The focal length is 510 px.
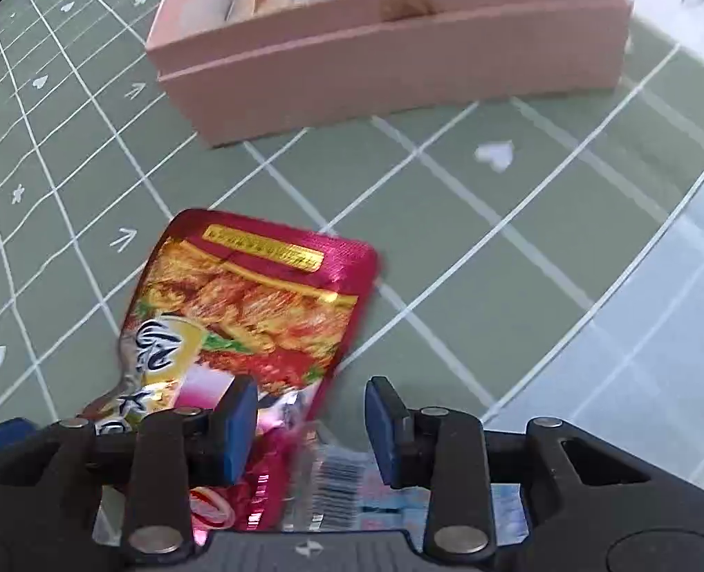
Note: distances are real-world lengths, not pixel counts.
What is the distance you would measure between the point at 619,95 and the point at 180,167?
8.68 inches

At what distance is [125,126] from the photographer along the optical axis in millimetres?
275

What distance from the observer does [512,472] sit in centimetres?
8.8

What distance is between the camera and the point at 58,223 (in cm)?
25.9

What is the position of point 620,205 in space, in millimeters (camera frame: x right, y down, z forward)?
(110, -32, 189)

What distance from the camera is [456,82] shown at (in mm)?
211

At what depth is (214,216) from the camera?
0.702 feet

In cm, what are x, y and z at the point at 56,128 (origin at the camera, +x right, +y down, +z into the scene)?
(-19.8, -10.6, 29.6)

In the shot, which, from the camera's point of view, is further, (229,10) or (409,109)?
(229,10)

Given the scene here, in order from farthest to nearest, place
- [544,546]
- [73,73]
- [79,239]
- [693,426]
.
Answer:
[73,73], [79,239], [693,426], [544,546]

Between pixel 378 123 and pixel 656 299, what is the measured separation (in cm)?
14.3

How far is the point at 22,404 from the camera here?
21.8 cm

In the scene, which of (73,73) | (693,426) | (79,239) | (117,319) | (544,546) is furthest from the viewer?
(73,73)

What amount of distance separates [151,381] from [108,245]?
0.093m

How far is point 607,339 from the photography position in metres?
0.172

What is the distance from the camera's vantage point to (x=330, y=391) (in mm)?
189

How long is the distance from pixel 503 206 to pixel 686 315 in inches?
3.39

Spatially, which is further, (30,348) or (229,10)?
(229,10)

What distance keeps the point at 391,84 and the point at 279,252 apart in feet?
0.289

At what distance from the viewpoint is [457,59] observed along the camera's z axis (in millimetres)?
197

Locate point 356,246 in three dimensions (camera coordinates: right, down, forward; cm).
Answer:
(0.2, -1.5, 20.1)

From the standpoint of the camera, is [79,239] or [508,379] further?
[79,239]

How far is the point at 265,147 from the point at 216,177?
0.028 metres
